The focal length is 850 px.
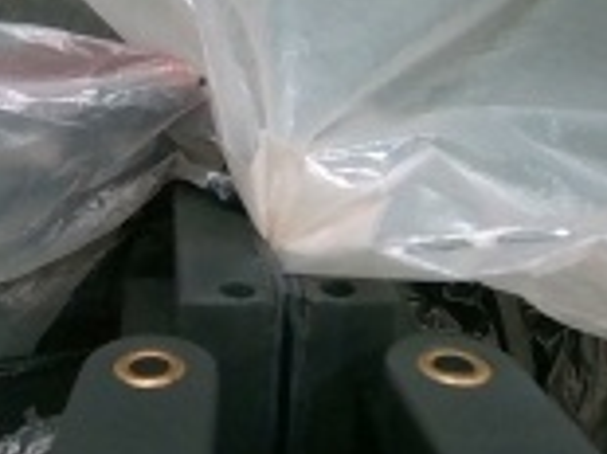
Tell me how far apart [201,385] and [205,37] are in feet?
0.195

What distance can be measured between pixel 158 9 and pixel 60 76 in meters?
0.018

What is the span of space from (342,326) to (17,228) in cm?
5.7

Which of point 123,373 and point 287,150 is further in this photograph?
point 287,150

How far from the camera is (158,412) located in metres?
0.067

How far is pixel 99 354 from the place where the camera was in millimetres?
74

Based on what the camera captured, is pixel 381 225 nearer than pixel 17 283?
Yes

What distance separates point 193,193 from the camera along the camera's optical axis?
0.117 m

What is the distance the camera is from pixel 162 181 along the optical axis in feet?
0.411

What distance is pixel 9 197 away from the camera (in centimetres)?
11.7

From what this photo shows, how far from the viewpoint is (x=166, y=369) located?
7.4cm

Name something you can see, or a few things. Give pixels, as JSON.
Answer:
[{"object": "crumpled clear plastic bag", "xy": [432, 68]}]

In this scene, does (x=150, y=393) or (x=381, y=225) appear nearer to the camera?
(x=150, y=393)

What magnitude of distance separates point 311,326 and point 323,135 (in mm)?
37

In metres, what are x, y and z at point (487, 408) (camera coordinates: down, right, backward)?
(0.015, 0.014, -0.072)

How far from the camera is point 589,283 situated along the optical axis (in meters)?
0.105

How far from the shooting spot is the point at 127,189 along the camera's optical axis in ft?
0.402

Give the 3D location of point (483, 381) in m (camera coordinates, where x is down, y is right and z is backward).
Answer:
(0.013, 0.015, -0.076)
